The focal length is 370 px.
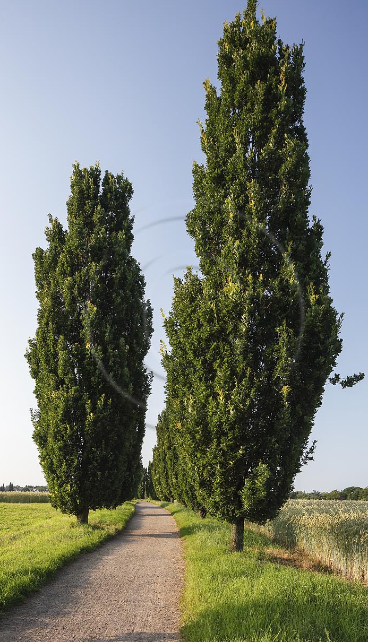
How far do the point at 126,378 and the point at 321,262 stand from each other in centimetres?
949

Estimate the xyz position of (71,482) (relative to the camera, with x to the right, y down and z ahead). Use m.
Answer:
(-4.56, 6.52, 14.70)

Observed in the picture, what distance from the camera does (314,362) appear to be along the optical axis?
10.3 meters

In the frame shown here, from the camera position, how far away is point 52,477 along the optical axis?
1507 centimetres

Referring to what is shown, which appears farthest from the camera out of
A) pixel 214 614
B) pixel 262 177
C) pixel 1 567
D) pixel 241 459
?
pixel 262 177

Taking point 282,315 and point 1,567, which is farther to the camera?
point 282,315

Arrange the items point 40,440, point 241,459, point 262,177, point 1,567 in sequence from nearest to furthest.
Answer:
point 1,567
point 241,459
point 262,177
point 40,440

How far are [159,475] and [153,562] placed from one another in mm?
37177

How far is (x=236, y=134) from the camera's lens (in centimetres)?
1187

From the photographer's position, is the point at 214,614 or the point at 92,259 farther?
the point at 92,259

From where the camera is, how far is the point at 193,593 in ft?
22.0

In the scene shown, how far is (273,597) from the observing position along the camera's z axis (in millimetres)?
5852

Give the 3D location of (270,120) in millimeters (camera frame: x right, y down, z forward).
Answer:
(2752, -6429, 11961)

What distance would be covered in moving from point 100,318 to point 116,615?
11965 millimetres

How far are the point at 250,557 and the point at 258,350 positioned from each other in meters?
5.36

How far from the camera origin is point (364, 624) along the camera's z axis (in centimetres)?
508

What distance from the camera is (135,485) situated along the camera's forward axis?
20.2 metres

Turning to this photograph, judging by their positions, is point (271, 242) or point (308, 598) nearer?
point (308, 598)

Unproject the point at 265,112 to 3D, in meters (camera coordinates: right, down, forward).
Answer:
(2.61, -6.71, 12.04)

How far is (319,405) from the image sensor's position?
413 inches

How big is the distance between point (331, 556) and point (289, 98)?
14030mm

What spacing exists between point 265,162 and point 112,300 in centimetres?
921

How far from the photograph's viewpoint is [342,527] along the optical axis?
1058cm
